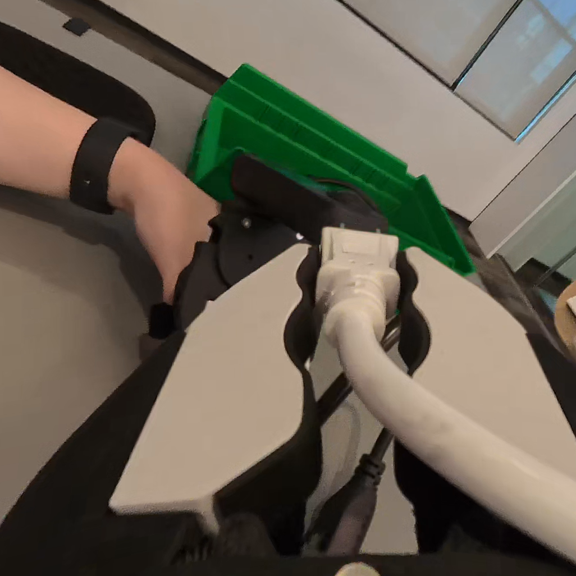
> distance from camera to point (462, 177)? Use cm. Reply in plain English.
In camera coordinates, point (462, 177) has a depth of 331 centimeters.
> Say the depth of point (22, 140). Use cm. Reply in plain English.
The distance between the lens and point (22, 140) is 30 centimeters.
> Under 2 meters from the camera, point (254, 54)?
no
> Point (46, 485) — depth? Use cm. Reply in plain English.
The camera is separated from point (46, 485) by 7 centimeters.
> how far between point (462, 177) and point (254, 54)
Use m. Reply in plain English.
Measured point to point, point (462, 177) and point (254, 54) are 1.74 meters apart.
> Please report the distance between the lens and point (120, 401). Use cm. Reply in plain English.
The camera is separated from point (120, 401) by 9 centimeters.
